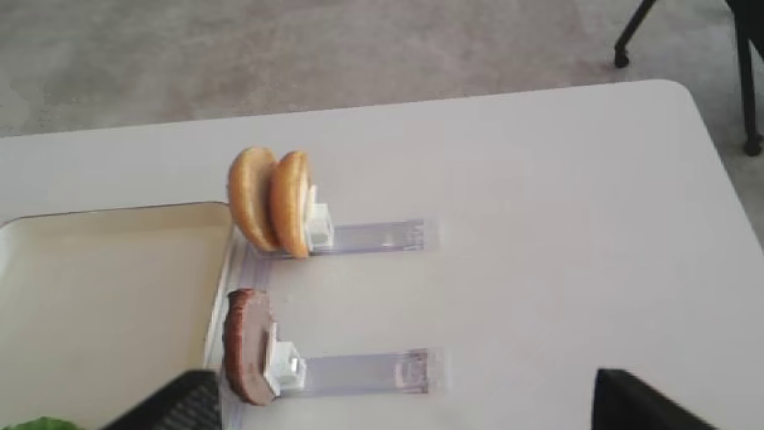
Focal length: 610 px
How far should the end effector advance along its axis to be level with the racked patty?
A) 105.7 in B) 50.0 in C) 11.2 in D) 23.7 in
C)
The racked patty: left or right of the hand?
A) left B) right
A)
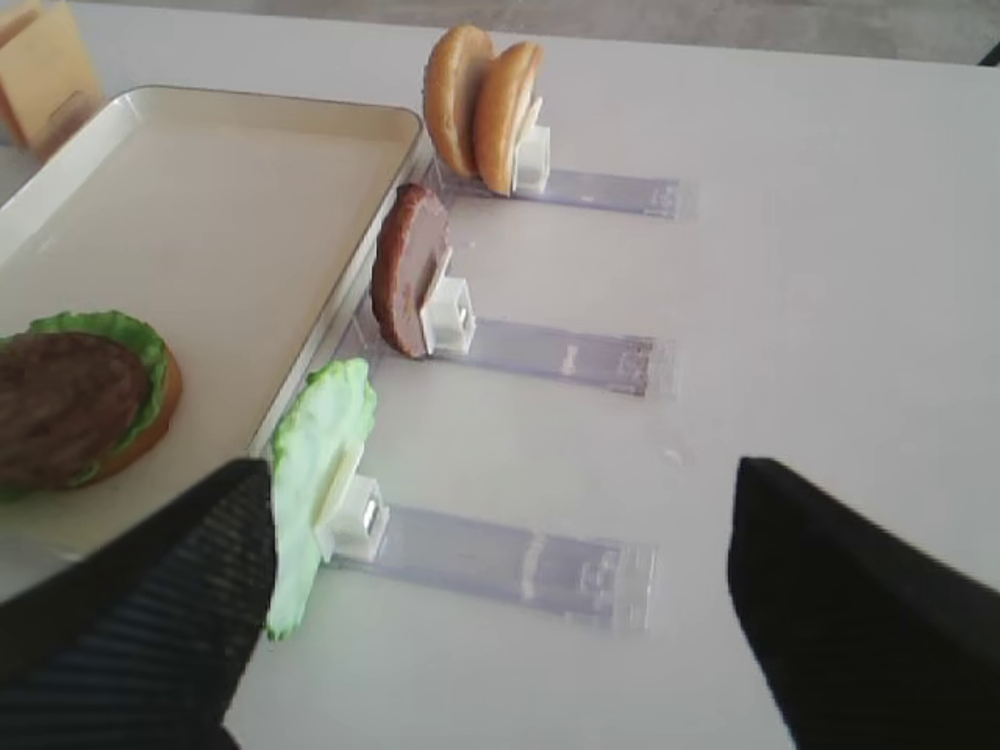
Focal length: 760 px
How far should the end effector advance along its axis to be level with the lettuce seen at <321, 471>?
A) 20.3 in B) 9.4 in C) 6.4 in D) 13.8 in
C)
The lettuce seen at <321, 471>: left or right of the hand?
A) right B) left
B)
